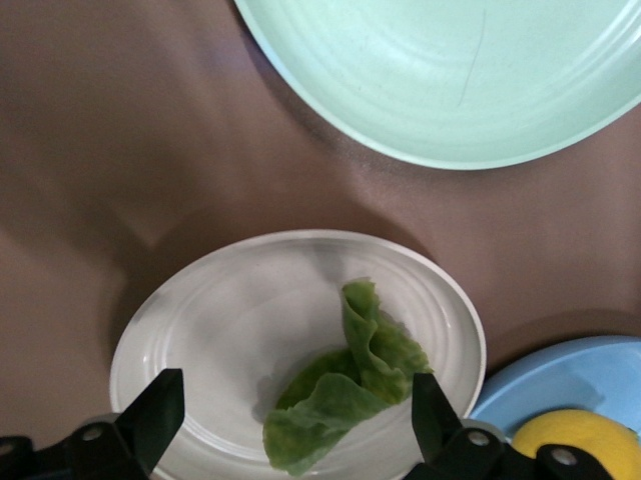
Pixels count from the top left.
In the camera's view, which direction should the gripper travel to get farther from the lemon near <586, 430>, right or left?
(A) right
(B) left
(B)
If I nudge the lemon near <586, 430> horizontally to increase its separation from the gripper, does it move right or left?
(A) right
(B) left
(A)
